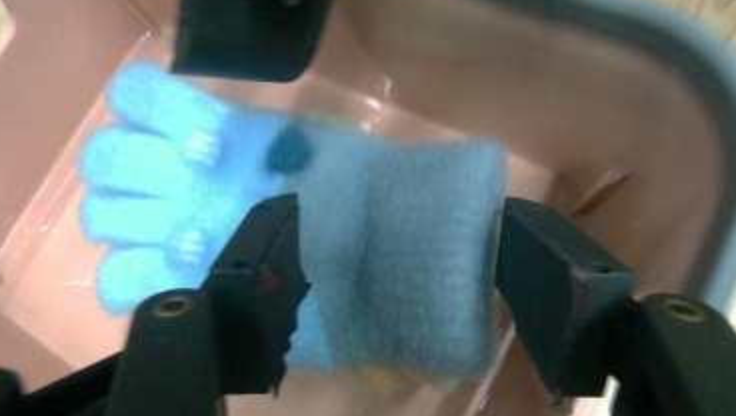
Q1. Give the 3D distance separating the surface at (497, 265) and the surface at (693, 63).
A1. Estimated: 6.2 cm.

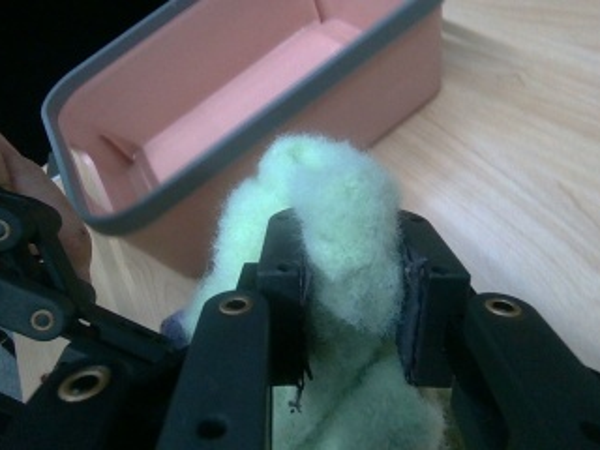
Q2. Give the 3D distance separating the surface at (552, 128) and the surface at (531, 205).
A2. Estimated: 5.9 cm.

